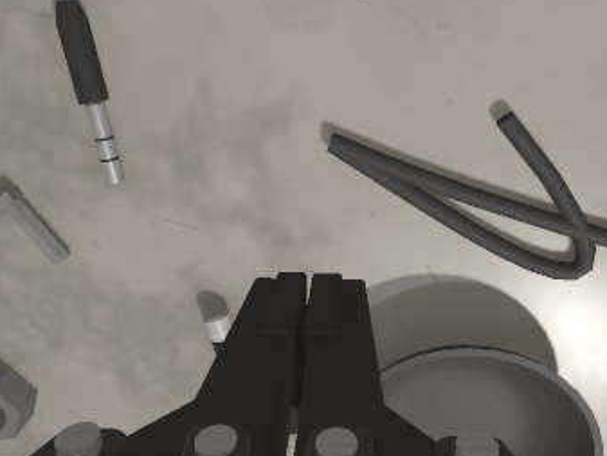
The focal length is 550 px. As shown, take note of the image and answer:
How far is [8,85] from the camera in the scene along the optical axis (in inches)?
7.87

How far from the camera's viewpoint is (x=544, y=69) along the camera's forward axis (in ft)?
0.57

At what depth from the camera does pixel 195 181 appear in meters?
0.20

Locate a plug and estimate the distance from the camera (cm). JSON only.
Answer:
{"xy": [89, 82], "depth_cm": 18.6}

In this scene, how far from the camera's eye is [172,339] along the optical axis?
234 millimetres

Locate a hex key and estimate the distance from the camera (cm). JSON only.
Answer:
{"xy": [24, 220], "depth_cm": 21.3}

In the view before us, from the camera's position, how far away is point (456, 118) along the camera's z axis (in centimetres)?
18.4

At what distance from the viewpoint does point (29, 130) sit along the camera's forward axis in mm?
206

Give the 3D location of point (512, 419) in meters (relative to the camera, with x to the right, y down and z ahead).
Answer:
(0.086, 0.077, 0.224)

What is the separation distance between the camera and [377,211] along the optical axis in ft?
0.66

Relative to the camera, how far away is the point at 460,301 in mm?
211
